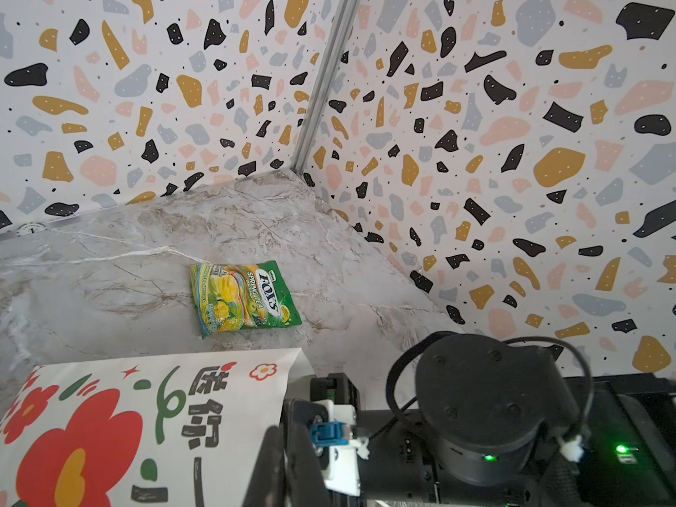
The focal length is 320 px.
A string stretched from point column 225, row 63 to point column 423, row 216 would measure 0.498 m.
A string stretched from point column 423, row 227 to point column 174, row 83 would measure 0.569 m.
A string stretched from point column 161, row 465 to point column 86, row 342 would measure 0.334 m.
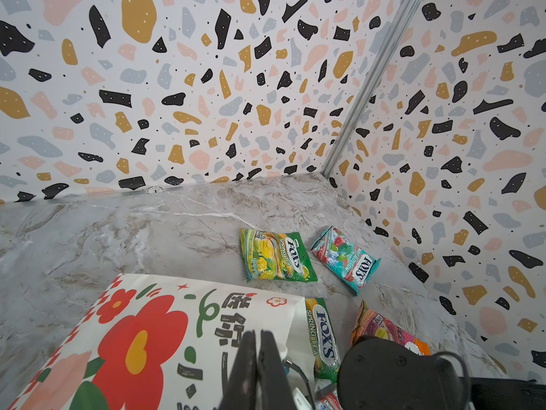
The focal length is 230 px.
A string stretched from point column 501, row 167 to point column 246, row 253 would measure 0.596 m.
A string stretched from point column 387, row 66 to point column 283, row 95 would measure 0.334 m.
A string stretched from point column 383, row 24 to point column 418, row 164 would measure 0.358 m.
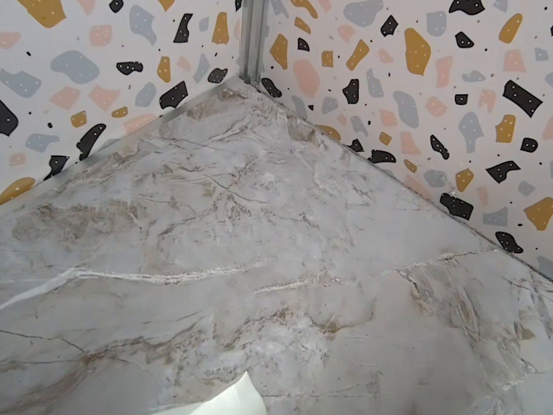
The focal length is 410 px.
A string stretched from point column 534, row 252 to point column 427, row 303 would measure 0.254 m.
A string stretched from point column 50, row 331 to point column 467, row 200 would measure 0.601 m.
A string stretched from point column 542, row 160 to point column 460, row 27 would measure 0.210 m.
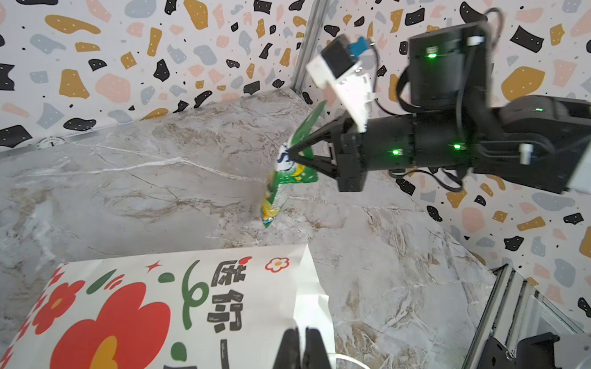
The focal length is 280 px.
A string stretched from point column 30, row 53 to point column 444, row 193 would measure 0.837 m.
A string stretched from point column 41, row 23 to point column 541, row 107 would measure 0.623 m.
A string stretched from point column 379, row 231 to point column 63, row 95 would measure 0.627 m.
